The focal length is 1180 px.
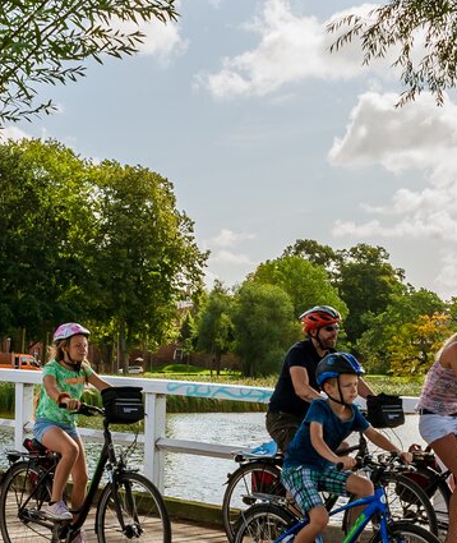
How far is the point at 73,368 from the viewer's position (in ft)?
27.2

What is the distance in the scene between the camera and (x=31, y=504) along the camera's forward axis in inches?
335

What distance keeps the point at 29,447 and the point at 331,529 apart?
250cm

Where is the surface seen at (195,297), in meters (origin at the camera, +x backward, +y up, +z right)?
(-57.48, -1.24, -1.58)

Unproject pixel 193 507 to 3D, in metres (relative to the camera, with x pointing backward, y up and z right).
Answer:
(-10.65, -2.16, -0.32)

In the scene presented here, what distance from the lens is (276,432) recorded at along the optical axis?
323 inches

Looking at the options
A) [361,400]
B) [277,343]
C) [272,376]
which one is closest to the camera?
[361,400]

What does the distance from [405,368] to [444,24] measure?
6016 cm

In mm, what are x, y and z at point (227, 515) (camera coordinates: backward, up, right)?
(-8961, -1871, -1)

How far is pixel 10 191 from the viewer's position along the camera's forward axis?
53801 mm

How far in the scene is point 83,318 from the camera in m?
55.5

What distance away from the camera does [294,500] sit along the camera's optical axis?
23.4ft

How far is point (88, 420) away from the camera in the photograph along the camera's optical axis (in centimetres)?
2986

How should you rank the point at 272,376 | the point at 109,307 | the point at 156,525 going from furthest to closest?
the point at 272,376 → the point at 109,307 → the point at 156,525

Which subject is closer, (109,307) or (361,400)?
(361,400)

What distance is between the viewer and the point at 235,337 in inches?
3150

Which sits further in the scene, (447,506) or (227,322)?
(227,322)

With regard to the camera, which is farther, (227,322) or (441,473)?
(227,322)

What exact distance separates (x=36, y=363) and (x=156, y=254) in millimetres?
41081

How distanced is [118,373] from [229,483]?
5985 cm

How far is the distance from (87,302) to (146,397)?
143ft

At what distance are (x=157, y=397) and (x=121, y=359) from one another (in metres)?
57.4

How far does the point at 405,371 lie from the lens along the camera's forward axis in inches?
2840
